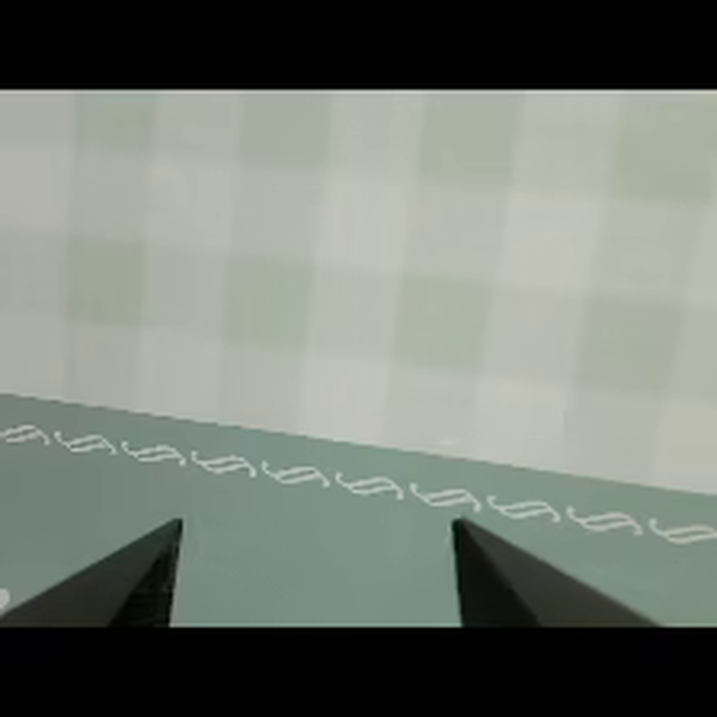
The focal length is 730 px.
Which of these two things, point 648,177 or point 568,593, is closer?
point 568,593

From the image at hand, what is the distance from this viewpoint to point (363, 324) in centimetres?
33.2

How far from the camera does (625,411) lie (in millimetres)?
320

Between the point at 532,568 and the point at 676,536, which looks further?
the point at 676,536

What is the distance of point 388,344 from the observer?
1.088 ft

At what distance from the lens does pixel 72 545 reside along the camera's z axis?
0.37m

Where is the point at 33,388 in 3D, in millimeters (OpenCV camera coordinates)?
(-137, -5, 362)

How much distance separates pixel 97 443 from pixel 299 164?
0.539ft

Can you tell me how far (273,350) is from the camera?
341 mm

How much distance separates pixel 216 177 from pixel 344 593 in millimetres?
203

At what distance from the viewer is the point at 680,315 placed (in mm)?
310

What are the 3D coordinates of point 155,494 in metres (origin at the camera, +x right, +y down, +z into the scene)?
(-0.076, 0.047, 0.359)

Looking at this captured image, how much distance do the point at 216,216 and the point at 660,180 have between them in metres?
0.19

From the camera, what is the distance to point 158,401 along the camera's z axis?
13.89 inches

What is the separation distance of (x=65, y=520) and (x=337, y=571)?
139mm

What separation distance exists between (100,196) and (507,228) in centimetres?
18.5

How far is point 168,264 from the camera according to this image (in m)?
0.34

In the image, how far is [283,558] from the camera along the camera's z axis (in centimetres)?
35.4

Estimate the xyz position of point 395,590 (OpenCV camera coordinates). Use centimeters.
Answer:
(4.0, 9.0, 34.7)

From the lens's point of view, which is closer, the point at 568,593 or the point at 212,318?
the point at 568,593

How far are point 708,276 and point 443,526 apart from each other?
6.10 inches
